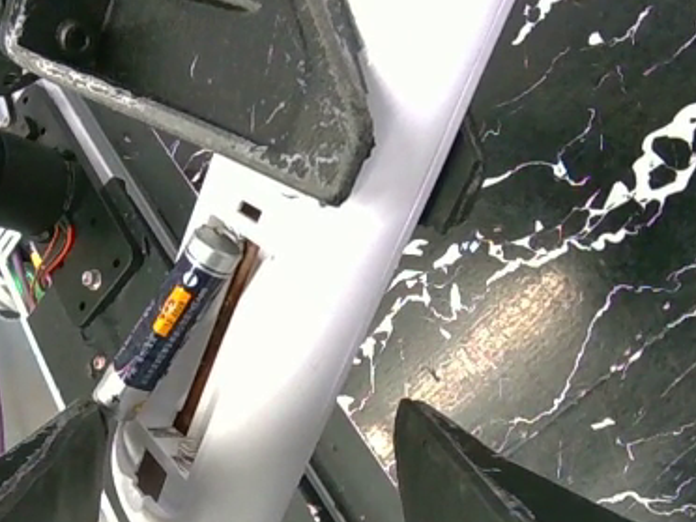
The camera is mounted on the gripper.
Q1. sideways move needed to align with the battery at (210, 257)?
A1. 0.7 cm left

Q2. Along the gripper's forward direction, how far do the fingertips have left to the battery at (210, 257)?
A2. approx. 1.4 cm

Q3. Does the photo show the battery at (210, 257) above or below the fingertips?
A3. above

